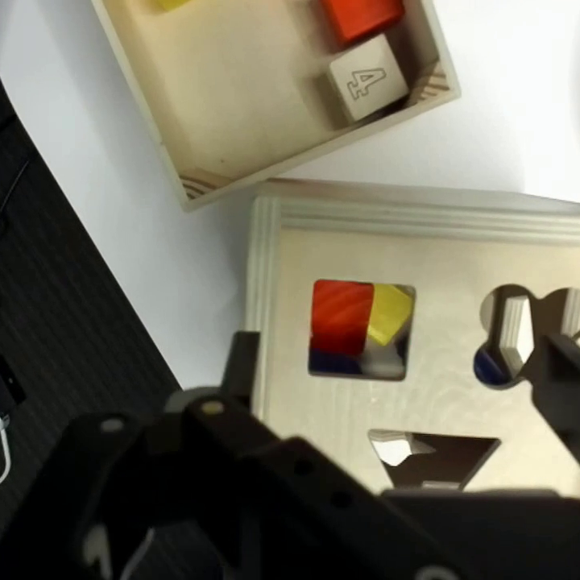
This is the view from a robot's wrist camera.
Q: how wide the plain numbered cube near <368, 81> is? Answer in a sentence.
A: Edge to edge, the plain numbered cube near <368, 81> spans 30 millimeters.
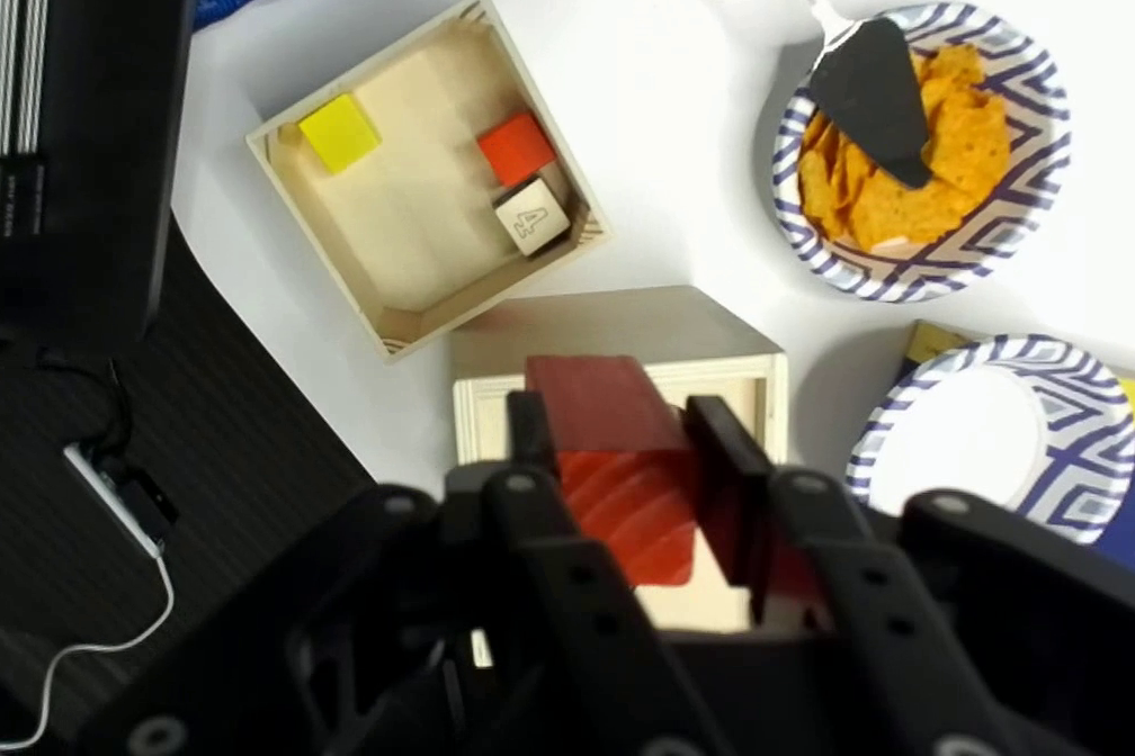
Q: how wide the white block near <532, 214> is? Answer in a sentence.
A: Edge to edge, the white block near <532, 214> spans 30 millimeters.
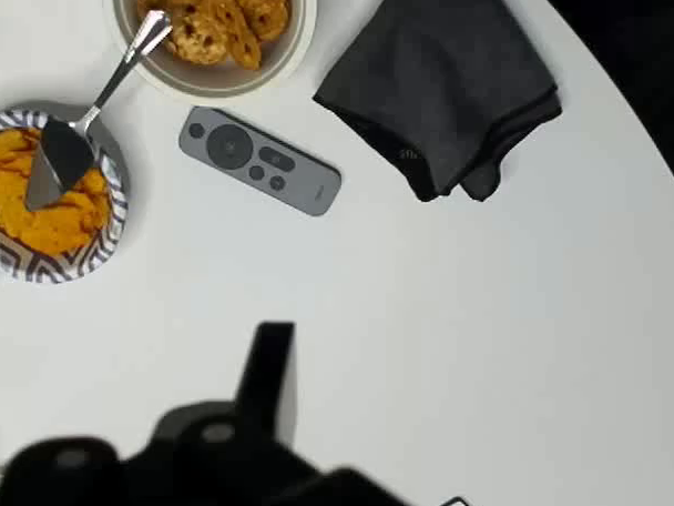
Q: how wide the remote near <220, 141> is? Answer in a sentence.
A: Edge to edge, the remote near <220, 141> spans 47 millimeters.
